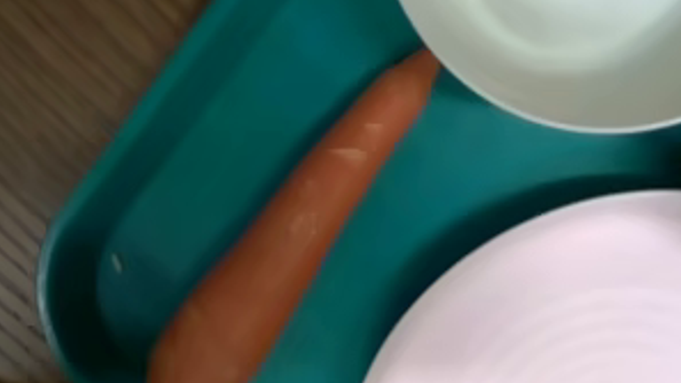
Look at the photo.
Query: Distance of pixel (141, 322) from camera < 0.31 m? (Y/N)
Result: Y
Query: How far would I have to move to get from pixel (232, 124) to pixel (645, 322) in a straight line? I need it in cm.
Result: approx. 15.0 cm
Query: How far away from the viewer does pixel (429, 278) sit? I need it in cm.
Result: approx. 24.4 cm
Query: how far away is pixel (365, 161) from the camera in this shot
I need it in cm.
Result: approx. 21.7 cm
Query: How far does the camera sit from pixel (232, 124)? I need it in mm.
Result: approx. 232 mm
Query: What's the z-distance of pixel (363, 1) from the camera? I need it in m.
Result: approx. 0.226 m
